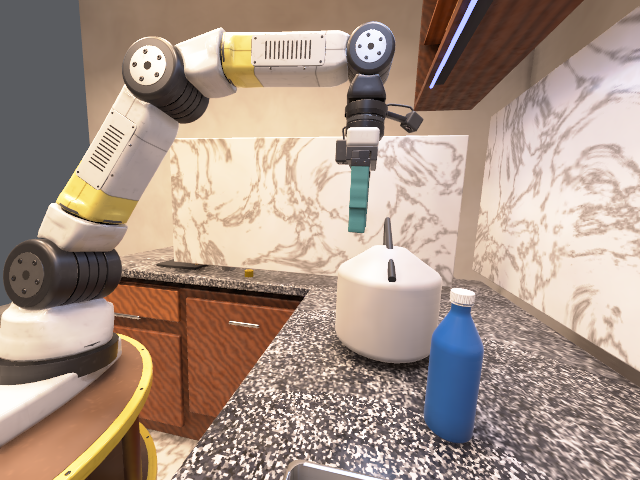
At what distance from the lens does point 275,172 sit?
3.393 feet

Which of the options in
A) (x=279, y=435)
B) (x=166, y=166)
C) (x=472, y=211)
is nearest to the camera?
(x=279, y=435)

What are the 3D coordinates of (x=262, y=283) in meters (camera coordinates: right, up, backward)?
(-0.245, -0.185, -1.083)

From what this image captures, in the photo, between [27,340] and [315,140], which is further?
[315,140]

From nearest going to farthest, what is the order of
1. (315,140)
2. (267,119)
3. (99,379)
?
(99,379) → (315,140) → (267,119)

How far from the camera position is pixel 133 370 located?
0.506 metres

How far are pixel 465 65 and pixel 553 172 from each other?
52.7cm

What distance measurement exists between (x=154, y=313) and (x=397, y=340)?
1227 millimetres

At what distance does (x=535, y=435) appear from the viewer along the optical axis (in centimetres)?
39.1

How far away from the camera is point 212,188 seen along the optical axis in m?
1.097

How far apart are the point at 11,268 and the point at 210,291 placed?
2.610 ft

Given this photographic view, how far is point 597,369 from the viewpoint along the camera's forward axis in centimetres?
56.6

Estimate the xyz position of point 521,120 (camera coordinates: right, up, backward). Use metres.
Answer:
(0.726, 0.431, -0.918)

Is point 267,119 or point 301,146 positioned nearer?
point 301,146

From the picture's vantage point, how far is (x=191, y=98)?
447 mm

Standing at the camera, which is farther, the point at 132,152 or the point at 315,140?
the point at 315,140

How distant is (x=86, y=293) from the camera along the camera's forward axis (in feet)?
1.527

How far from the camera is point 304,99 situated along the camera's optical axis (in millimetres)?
2263

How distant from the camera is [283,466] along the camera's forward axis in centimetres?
33.0

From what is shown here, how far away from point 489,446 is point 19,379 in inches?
28.08

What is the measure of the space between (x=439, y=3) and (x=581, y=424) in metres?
1.458

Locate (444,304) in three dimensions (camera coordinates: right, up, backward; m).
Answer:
(0.450, -0.233, -0.921)

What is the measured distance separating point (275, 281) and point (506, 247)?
0.924 m
